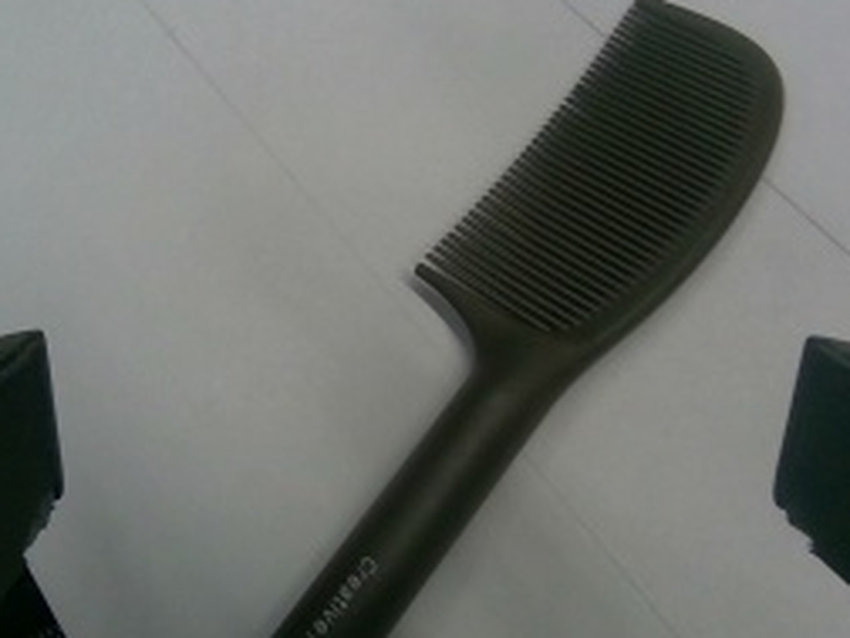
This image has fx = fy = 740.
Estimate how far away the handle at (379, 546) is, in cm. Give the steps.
Real span ≈ 1.7 cm
Edge pixels: (356, 528), (423, 579)
Apparent span = √((423 − 356)² + (579 − 528)²) = 84 px
Distance = focal length × real span / apparent span = 740 × 1.7 / 84 = 15.0 cm
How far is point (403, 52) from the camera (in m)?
0.21
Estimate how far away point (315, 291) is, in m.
0.19
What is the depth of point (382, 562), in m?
0.15
